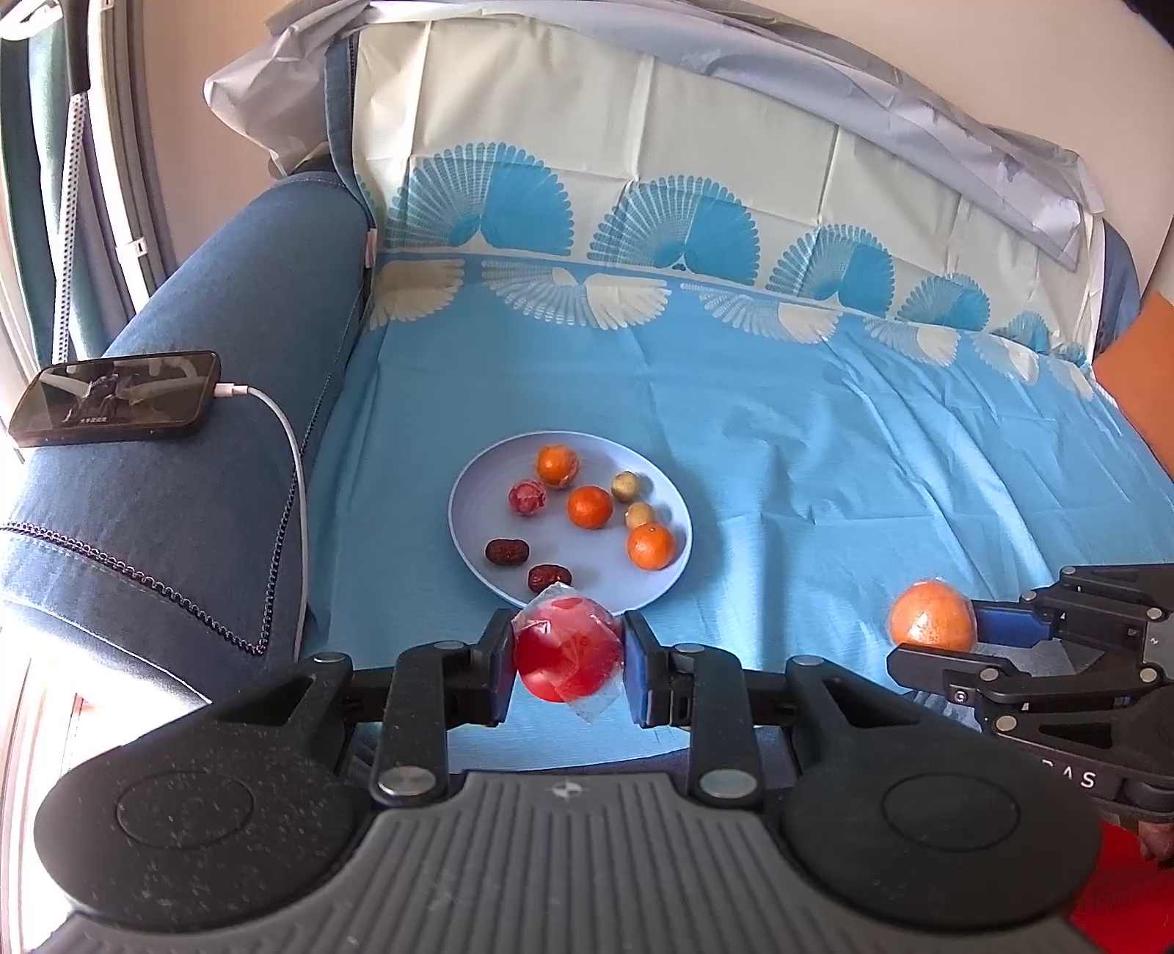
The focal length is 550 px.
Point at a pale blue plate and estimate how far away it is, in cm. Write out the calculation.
Location: (485, 507)
Edge pixels: (448, 512), (691, 529)
Size in pixels = sqrt((691 - 448)^2 + (529 - 512)^2) = 244 px
Actual size ≈ 20.2 cm
Depth = focal length * actual size / size in pixels = 550 * 20.2 / 244 = 45.5 cm
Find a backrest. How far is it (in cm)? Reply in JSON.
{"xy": [698, 184], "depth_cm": 70.7}
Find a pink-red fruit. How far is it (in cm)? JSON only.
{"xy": [527, 497], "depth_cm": 44.8}
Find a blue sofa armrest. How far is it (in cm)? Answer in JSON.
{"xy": [184, 448], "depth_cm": 27.4}
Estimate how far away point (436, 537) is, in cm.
42.8
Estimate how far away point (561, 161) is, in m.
0.663
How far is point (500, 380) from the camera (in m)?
0.596
